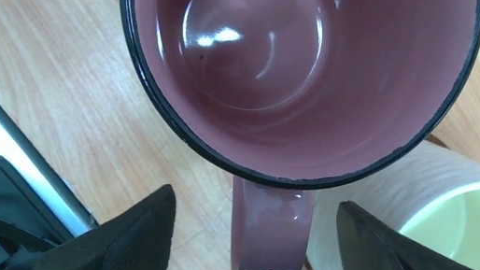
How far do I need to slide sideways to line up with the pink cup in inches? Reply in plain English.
The sideways correction needed to align the end effector with the pink cup is 0.8 inches to the right.

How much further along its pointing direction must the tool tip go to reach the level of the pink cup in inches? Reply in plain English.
In the gripper's forward direction, the gap from the tips to the pink cup measures 3.1 inches.

